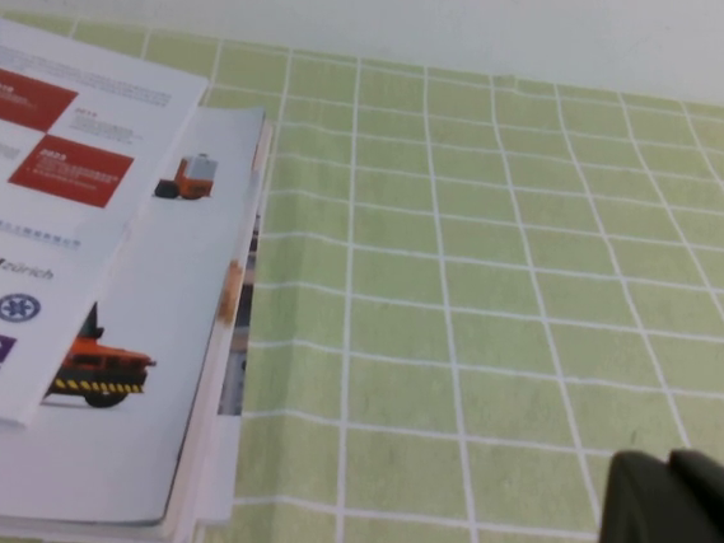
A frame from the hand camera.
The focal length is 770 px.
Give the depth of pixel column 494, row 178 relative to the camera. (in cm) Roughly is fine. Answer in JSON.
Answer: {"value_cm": 48}
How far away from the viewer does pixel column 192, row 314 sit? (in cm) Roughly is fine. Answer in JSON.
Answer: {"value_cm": 34}
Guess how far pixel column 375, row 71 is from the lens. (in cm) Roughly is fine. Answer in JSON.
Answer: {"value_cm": 57}
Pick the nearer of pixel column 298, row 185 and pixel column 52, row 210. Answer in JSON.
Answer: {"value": "pixel column 52, row 210"}
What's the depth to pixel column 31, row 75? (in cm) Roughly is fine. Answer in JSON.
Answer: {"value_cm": 46}
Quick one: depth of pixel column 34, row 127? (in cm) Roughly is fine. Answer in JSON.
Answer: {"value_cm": 42}
